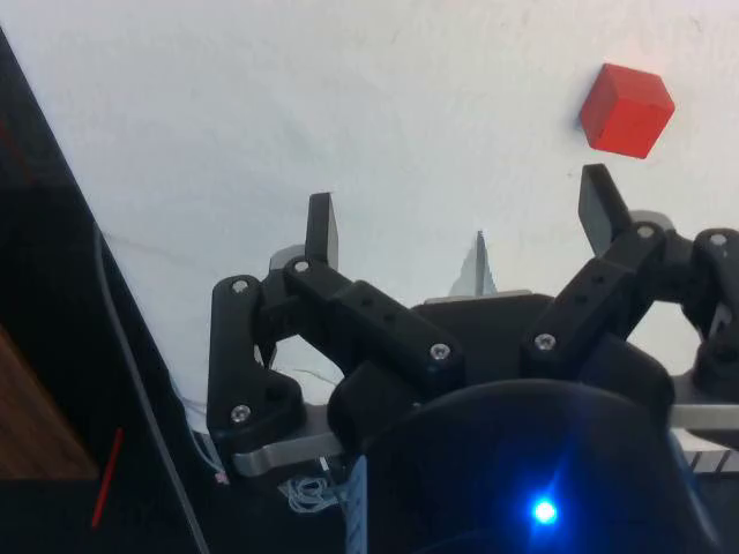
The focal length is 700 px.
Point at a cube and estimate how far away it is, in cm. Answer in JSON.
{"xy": [625, 110], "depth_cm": 53.9}
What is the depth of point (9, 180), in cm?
151.9
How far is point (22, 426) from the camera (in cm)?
104.1
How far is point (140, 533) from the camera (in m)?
1.089
